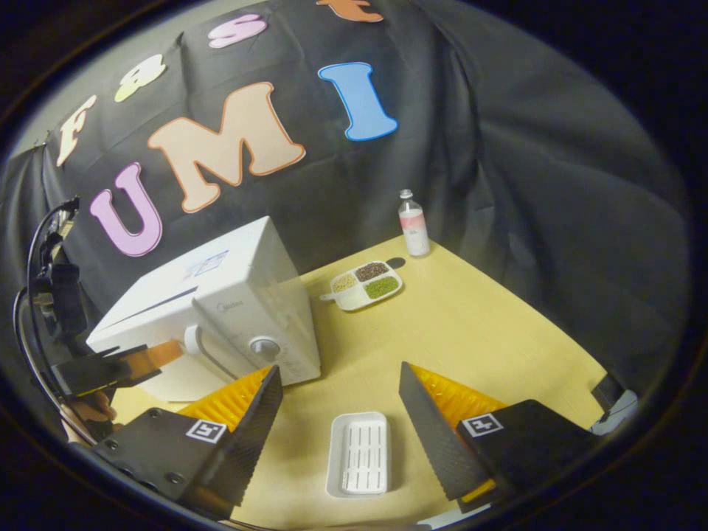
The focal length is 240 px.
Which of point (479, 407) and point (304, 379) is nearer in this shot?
point (479, 407)

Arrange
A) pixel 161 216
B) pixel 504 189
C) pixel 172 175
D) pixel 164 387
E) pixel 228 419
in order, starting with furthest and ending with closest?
1. pixel 504 189
2. pixel 161 216
3. pixel 172 175
4. pixel 164 387
5. pixel 228 419

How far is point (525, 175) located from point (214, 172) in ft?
2.939

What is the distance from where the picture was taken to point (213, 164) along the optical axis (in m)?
0.466

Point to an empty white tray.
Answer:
[358,452]

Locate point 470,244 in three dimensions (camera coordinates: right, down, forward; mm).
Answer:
(453, -94, 836)

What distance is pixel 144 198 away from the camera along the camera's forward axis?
1.446 feet

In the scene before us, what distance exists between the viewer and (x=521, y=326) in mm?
316

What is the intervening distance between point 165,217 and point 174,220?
32mm

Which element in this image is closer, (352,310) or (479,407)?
(479,407)

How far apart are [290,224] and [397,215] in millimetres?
317

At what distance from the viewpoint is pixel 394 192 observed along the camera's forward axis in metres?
0.659

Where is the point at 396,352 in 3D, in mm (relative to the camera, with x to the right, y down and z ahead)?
(73, 164, 368)

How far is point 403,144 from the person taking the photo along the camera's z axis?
58.9cm

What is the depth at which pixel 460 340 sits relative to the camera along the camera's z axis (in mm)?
346

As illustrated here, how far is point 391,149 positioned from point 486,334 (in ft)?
1.875

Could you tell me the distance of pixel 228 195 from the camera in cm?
52.6

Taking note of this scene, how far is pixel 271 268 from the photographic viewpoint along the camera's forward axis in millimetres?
337
